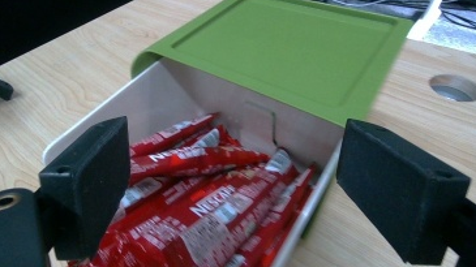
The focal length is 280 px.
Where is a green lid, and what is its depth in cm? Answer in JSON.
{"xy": [307, 51], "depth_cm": 18.0}
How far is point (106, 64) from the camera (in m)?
0.42
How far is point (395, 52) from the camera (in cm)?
16.7
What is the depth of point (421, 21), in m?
1.50
